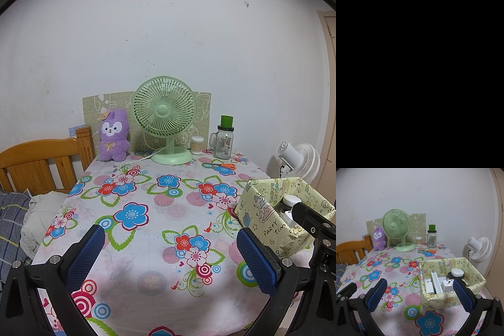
(1) Would you say the yellow cartoon-print box at (447, 298) lies more than 10 inches from where the camera is?
Solution: no
(2) If you stretched a string from the white fan at (478, 249) straight to the white earbud case at (457, 272), how long would it be? Tell me briefly.
Solution: ~21.9 inches
(3) How far is the white charger plug at (447, 283) away from the yellow cartoon-print box at (447, 298)? Tell me briefly.
Solution: Roughly 3.1 inches.
(4) What distance separates point (486, 250) from point (401, 248)? Tell me briefly.
Solution: Looks like 28.9 inches.
(5) What's the z-distance of point (408, 192) from the camera? Tell me briefly.
Solution: Looks like 22.1 inches.
(6) What distance separates point (408, 192) from point (417, 242)? Tell me briefly.
Solution: Roughly 19.2 inches.
(7) Give the depth of the white charger plug at (447, 283) relative to the camera. Tell me briefly.
Solution: Looks like 8.9 inches.
